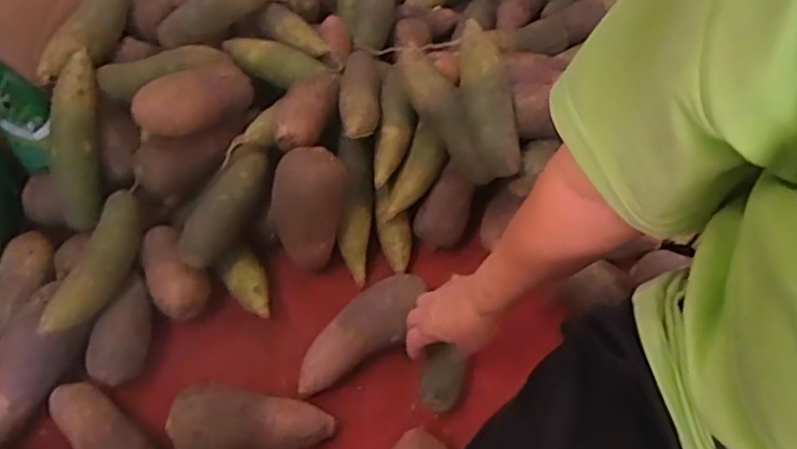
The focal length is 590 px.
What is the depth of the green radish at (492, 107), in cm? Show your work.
Edges: (469, 19), (506, 177)
Actual size ≈ 19.9 cm
Size in the image = √((506 − 469)² + (177 − 19)²) = 162 px
Distance from the camera = focal length × actual size / size in the image = 590 × 19.9 / 162 = 72.5 cm
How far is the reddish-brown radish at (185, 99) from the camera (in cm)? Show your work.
Edges: (133, 118), (252, 84)
Actual size ≈ 16.1 cm
Size in the image = √((252 − 133)² + (118 − 84)²) = 124 px
Distance from the camera = focal length × actual size / size in the image = 590 × 16.1 / 124 = 76.6 cm
